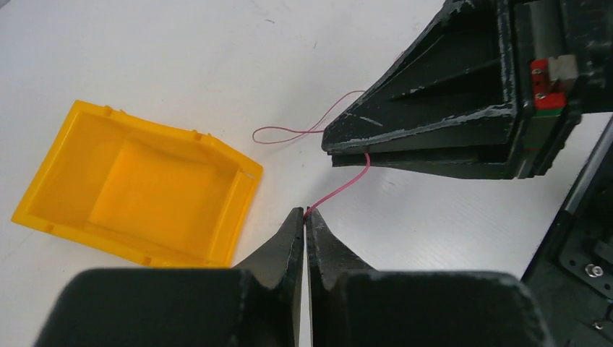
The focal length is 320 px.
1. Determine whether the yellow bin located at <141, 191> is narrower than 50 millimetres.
Nope.
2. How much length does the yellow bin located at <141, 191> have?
About 180 millimetres.
